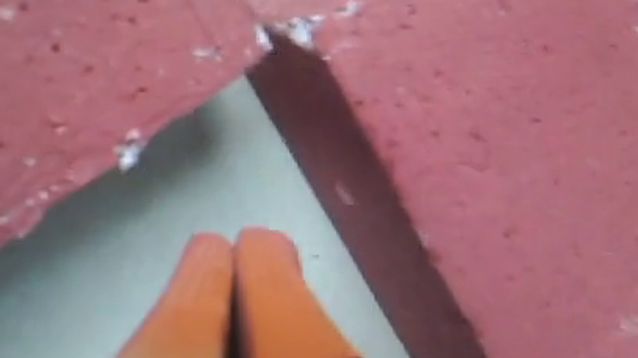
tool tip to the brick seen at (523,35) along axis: 4.5 cm
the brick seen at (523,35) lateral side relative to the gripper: right
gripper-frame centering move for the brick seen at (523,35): right: 5.7 cm, up: 2.7 cm
